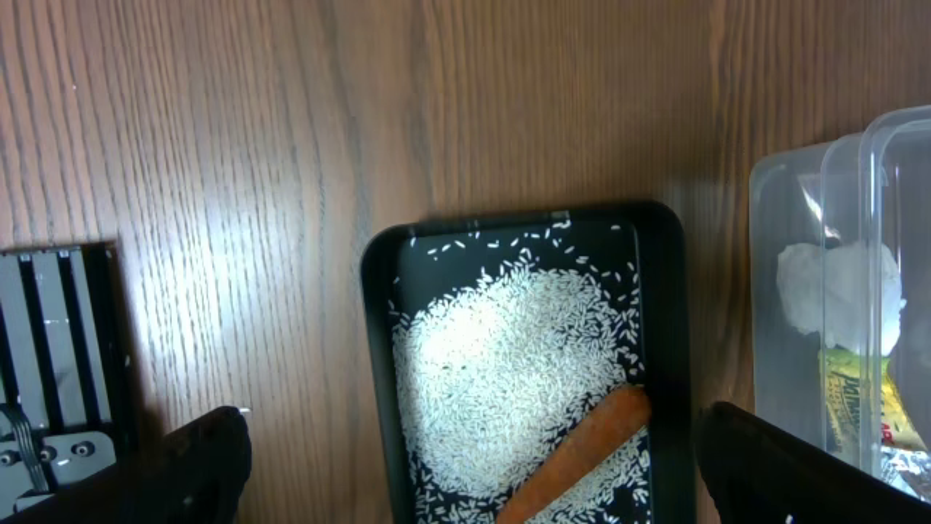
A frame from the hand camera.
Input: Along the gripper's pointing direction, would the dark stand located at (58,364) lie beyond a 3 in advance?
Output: Yes
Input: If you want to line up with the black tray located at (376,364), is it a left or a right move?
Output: Left
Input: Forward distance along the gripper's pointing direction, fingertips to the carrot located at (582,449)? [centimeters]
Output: 14.8 cm
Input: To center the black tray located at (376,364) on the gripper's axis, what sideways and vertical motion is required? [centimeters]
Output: 5.8 cm left; 11.6 cm down
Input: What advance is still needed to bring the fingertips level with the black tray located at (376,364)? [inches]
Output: 6.6 in
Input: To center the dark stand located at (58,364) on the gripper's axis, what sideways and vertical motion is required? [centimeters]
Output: 23.0 cm left; 9.5 cm down
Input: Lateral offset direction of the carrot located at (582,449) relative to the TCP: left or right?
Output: Right
